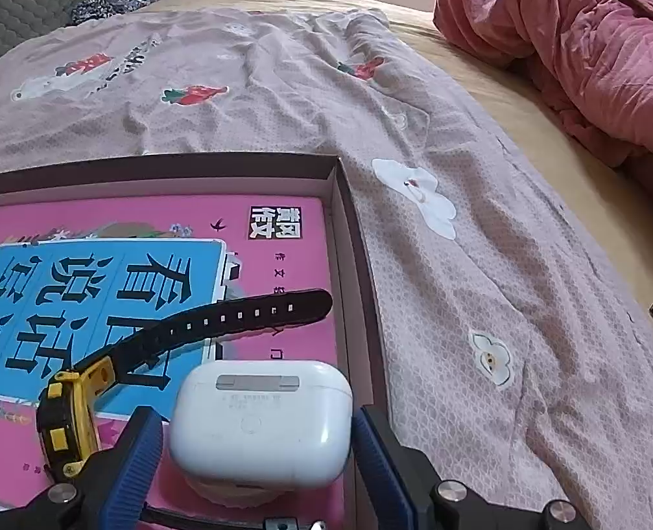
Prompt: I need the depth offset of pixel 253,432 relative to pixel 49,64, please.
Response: -39.7 centimeters

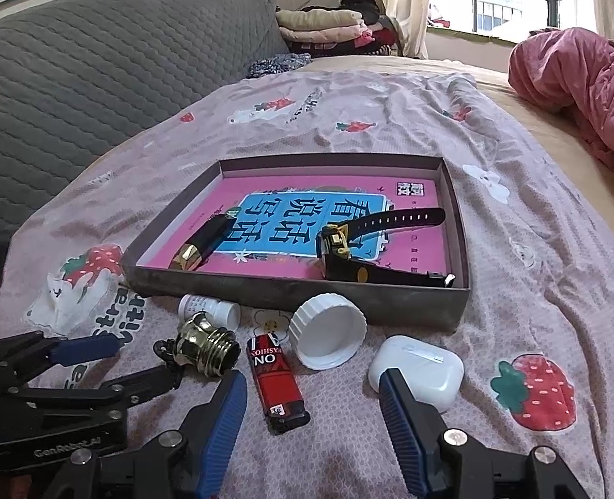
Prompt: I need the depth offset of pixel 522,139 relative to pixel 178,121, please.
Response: -25.7 centimeters

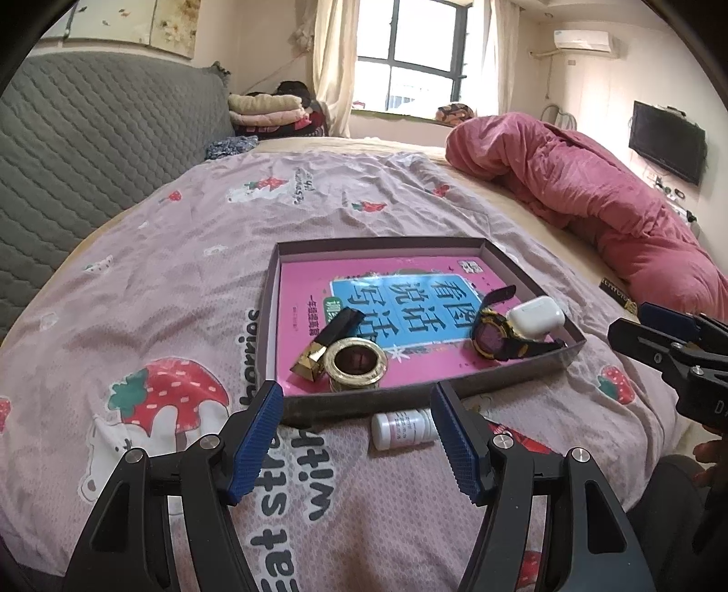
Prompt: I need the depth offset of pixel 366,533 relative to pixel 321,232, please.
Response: -30.3 centimeters

